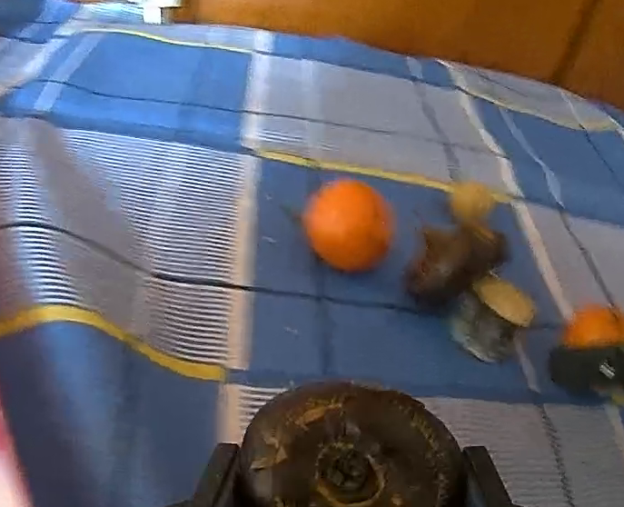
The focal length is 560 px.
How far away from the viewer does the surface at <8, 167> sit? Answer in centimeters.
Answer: 24.7
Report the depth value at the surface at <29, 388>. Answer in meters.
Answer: 0.166
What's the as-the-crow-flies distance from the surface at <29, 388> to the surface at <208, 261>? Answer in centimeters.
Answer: 10.5
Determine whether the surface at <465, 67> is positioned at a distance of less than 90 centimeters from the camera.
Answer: yep
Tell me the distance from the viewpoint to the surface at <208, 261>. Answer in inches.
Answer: 9.9
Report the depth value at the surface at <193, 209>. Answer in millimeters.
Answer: 276
